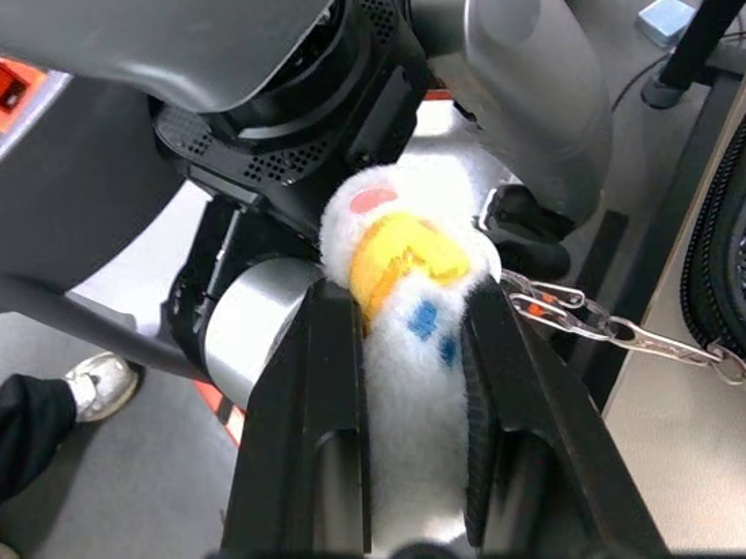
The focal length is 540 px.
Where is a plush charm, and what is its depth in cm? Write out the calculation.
Pixel: (399, 241)
Endpoints: (394, 167), (459, 532)
Apparent size = sqrt((459 - 394)**2 + (532 - 167)**2) = 371 px
True size ~ 6.0 cm
Depth = focal length * true size / apparent size = 540 * 6.0 / 371 = 8.7 cm
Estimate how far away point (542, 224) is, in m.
0.651
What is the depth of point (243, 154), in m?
0.239
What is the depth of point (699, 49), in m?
0.727
